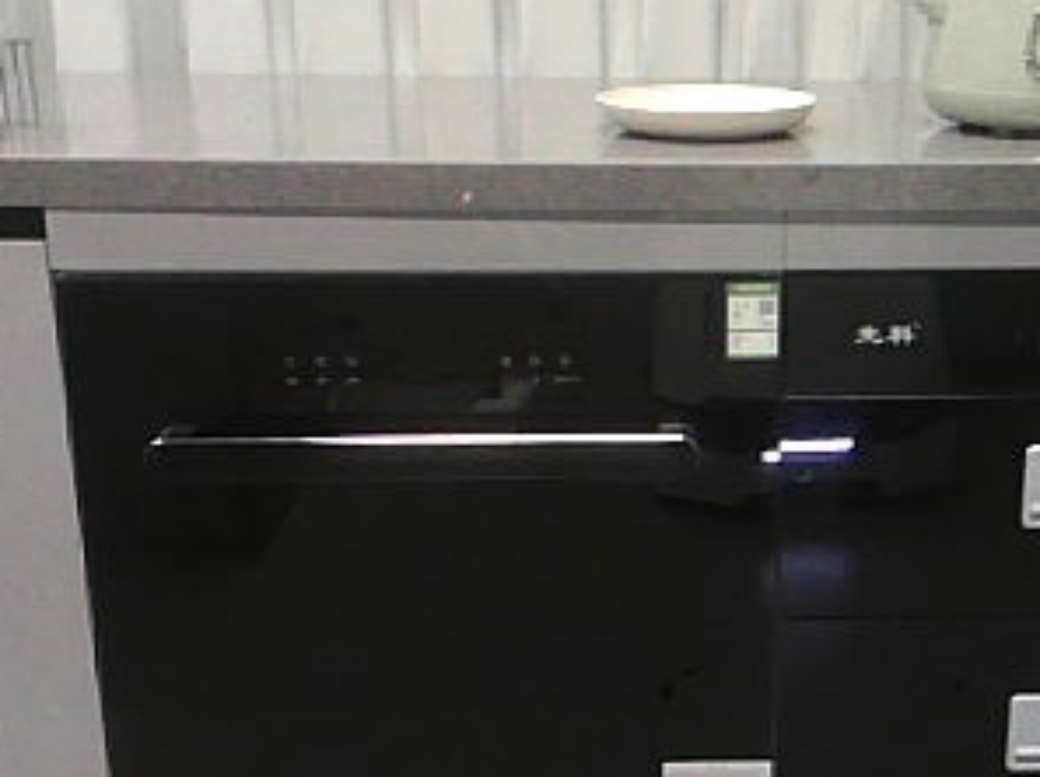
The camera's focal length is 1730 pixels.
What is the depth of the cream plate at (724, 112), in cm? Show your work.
Real span ≈ 17.8 cm
Edges: (604, 112), (810, 112)
Apparent span = 810 − 604 = 206 px
Depth = focal length × real span / apparent span = 1730 × 17.8 / 206 = 149.5 cm
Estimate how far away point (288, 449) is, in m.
1.44
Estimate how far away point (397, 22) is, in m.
1.97
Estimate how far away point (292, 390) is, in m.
1.43
